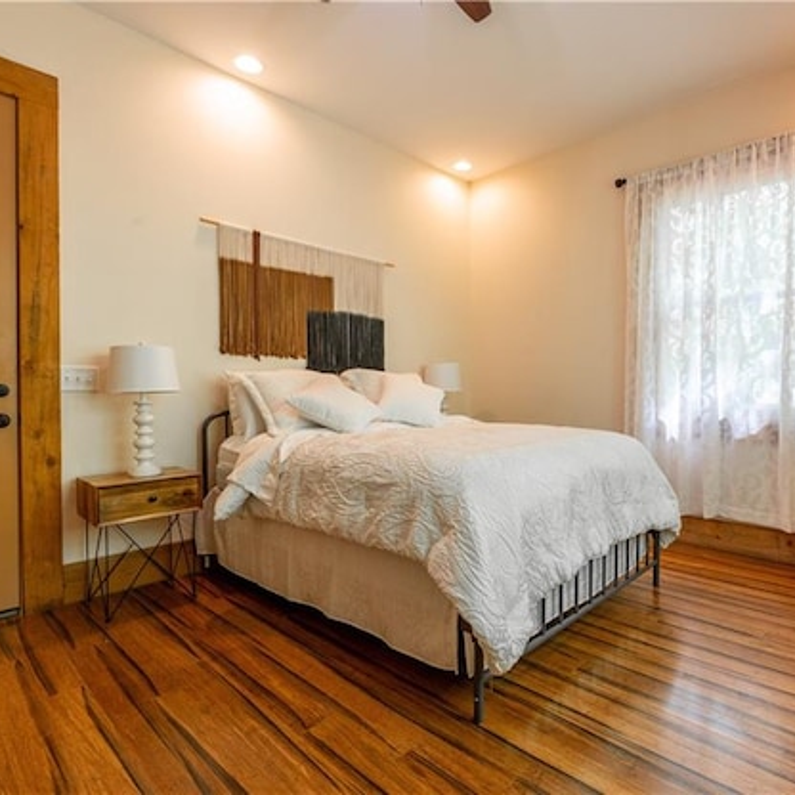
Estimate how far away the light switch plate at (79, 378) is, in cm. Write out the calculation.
Edge pixels: (60, 378), (98, 378)
True span ≈ 19.0 cm
Apparent span = 98 - 60 = 38 px
Focal length ≈ 520 px
Depth = focal length × true span / apparent span = 520 × 19.0 / 38 = 260.0 cm
